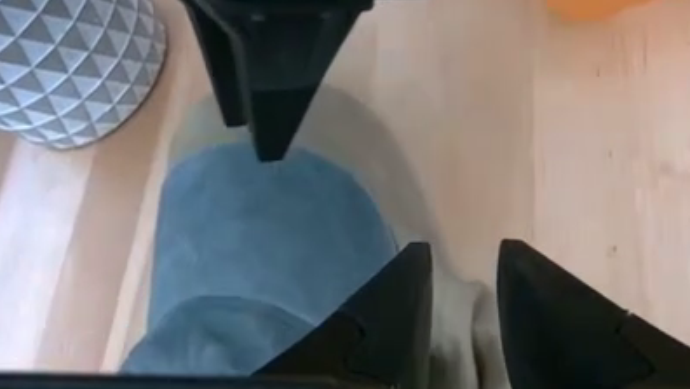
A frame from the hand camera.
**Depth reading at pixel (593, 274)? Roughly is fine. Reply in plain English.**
25 cm from the camera.

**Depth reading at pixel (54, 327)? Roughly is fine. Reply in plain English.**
35 cm from the camera.

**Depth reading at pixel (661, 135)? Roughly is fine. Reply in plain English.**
26 cm from the camera.

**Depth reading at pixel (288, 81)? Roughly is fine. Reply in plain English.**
21 cm from the camera.

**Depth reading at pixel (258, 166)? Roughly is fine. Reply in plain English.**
27 cm from the camera.

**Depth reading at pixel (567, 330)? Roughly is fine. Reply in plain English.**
7 cm from the camera.

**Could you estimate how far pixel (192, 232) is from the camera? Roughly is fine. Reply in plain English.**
It's about 26 cm away.

